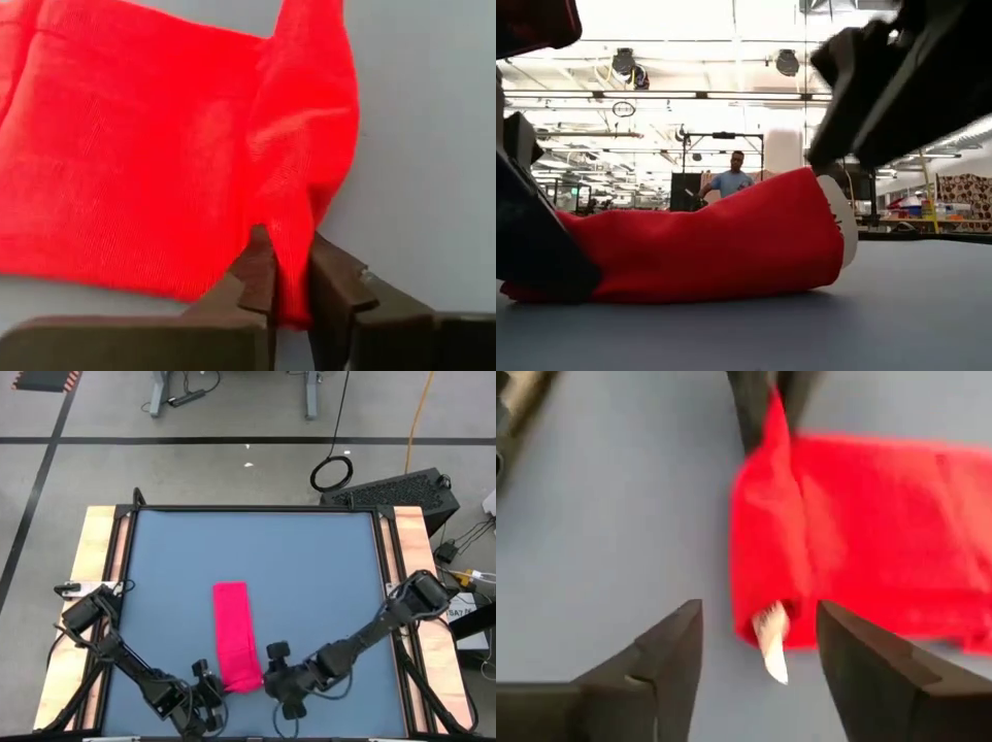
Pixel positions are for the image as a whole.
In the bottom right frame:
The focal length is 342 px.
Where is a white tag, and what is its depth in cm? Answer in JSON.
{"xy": [771, 640], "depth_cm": 13.7}
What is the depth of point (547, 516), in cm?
16.7
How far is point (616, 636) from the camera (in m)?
0.153
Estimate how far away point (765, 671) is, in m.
0.155
